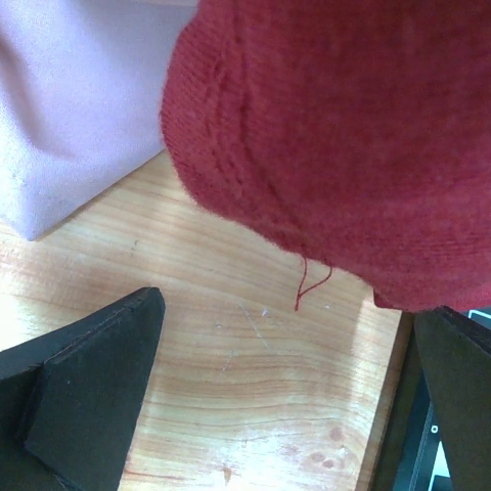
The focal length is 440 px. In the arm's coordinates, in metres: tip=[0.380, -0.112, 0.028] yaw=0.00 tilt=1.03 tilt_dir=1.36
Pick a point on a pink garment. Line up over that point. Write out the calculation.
Pink garment: at (14, 84)
Where the gripper would land: (272, 304)
Gap right in the image ≈ -0.085 m
Gap up in the image ≈ 0.061 m
Image right, in the arm's axes = (cos(yaw), sin(yaw)) = (cos(0.00), sin(0.00)) = (1.000, 0.000)
Image up, in the arm's axes = (-sin(yaw), cos(yaw)) = (0.000, 1.000)
Move = gap right × image right + gap up × image up = -0.085 × (1.000, 0.000) + 0.061 × (0.000, 1.000) = (-0.085, 0.061) m
New position = tip + move = (0.380, -0.112) + (-0.085, 0.061) = (0.295, -0.051) m
Length of the move = √((-0.085)² + 0.061²) = 0.105 m
Lined up to begin with (within 0.02 m)? 0.105 ≥ 0.02, so no
